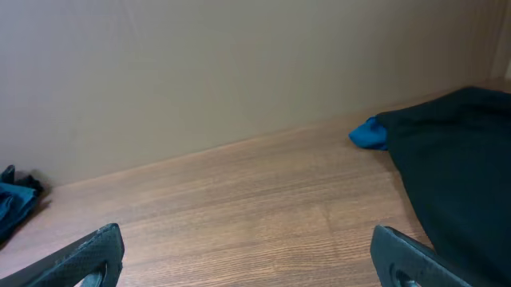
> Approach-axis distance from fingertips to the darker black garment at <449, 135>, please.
281 millimetres
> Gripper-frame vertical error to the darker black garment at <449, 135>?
down: 78 millimetres
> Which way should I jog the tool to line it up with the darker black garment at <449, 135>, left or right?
right
